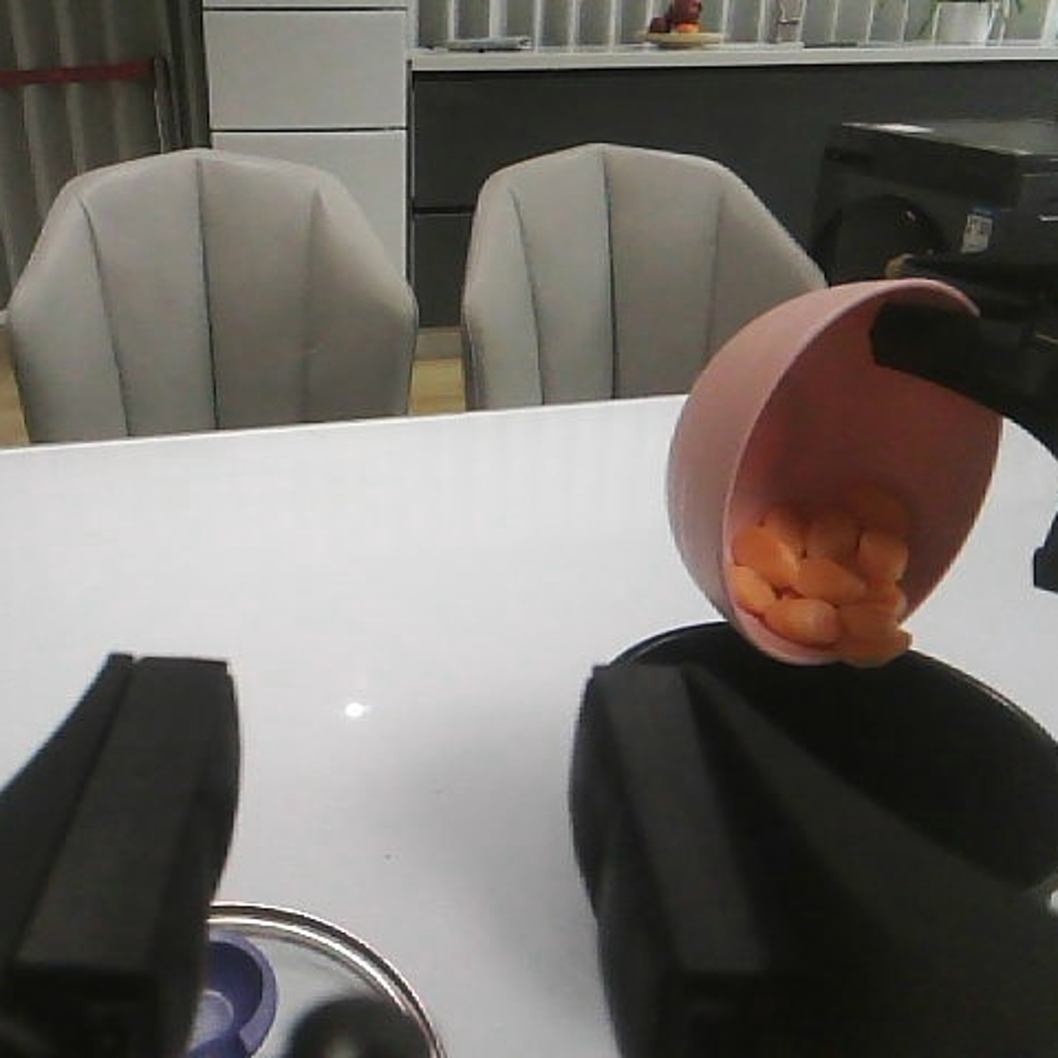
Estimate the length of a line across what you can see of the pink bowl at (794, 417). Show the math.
Actual size ≈ 12.1 cm
Edges: (667, 510), (997, 437)
Apparent size = √((997 − 667)² + (510 − 437)²) = 338 px
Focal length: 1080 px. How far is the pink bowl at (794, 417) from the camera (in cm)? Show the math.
Depth = focal length × actual size / apparent size = 1080 × 12.1 / 338 = 38.7 cm
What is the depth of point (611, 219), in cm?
141.0
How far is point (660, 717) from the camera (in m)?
0.100
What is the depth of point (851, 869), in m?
0.072
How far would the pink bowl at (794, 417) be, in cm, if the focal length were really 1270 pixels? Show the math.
Depth = focal length × actual size / apparent size = 1270 × 12.1 / 338 = 45.5 cm
